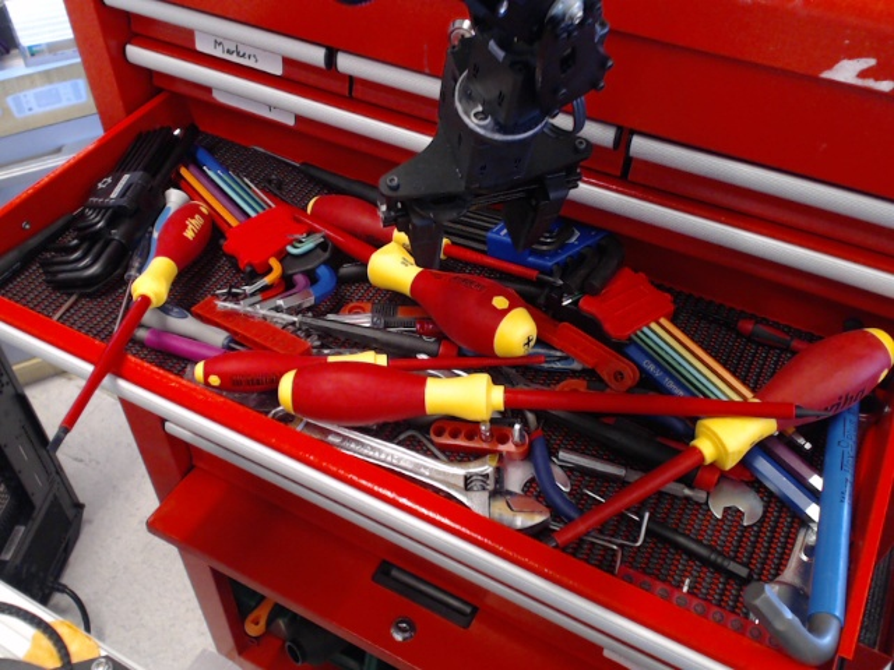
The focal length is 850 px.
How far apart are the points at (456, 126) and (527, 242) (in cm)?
9.0
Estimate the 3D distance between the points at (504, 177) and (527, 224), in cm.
5.6
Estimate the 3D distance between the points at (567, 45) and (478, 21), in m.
0.047
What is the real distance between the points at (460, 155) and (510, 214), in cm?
8.2
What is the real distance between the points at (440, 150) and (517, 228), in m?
0.077
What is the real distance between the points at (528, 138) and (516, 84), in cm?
3.0
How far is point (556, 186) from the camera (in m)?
0.402
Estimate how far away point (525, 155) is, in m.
0.367
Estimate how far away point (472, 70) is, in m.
0.333
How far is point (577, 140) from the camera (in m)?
0.397
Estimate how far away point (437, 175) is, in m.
0.379
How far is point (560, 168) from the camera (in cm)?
40.2
